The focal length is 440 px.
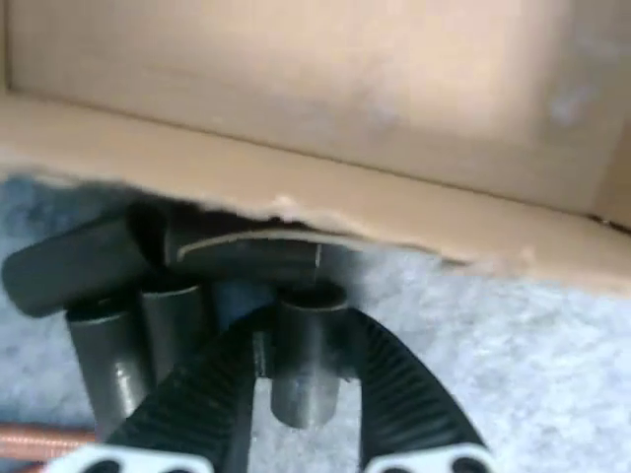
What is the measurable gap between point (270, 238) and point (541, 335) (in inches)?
3.15

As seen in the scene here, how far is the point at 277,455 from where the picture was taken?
0.451ft

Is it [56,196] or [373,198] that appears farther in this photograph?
[56,196]

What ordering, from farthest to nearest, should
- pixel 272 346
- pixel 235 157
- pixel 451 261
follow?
pixel 272 346, pixel 235 157, pixel 451 261

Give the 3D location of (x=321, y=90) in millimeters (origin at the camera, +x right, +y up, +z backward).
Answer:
(-1, 35, -106)

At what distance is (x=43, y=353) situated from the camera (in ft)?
0.423

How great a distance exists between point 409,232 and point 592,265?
29mm

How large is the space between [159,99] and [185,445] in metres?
0.078

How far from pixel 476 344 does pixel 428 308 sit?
0.058 ft

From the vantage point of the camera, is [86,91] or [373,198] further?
[86,91]

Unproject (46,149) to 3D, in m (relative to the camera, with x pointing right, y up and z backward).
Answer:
(-0.040, 0.013, -0.064)

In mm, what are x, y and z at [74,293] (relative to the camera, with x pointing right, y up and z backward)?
(-62, -14, -109)

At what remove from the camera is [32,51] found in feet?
0.347

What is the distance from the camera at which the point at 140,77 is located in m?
0.107

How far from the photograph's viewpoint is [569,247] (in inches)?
3.02

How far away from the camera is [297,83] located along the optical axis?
10.6 centimetres

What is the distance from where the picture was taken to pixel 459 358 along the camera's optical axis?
0.126m

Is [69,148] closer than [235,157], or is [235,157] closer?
[69,148]

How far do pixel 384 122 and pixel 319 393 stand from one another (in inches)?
2.70

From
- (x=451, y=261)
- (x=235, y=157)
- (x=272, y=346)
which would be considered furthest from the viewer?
(x=272, y=346)

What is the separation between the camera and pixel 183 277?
108mm

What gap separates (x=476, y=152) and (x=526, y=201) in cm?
1.8

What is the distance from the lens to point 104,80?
0.352 feet
